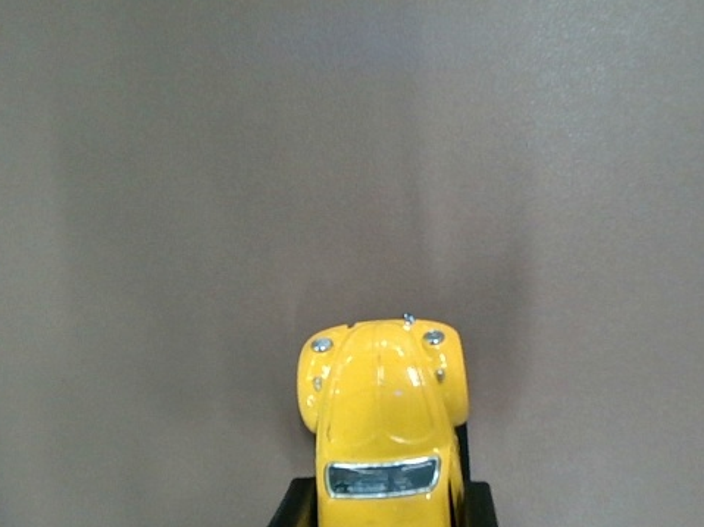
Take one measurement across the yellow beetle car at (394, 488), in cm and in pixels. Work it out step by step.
Physical span: about 3.7 cm
Edge pixels: (320, 497), (463, 480)
Span in pixels = sqrt((463 - 320)^2 + (497 - 480)^2) = 144 px
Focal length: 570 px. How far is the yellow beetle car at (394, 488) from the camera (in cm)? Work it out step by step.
Depth = focal length * physical span / span in pixels = 570 * 3.7 / 144 = 14.6 cm
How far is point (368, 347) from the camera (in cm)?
14.4
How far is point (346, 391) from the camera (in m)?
0.14
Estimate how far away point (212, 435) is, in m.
0.18
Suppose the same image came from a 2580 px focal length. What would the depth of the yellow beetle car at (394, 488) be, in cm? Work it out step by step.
Depth = focal length * physical span / span in pixels = 2580 * 3.7 / 144 = 66.3 cm
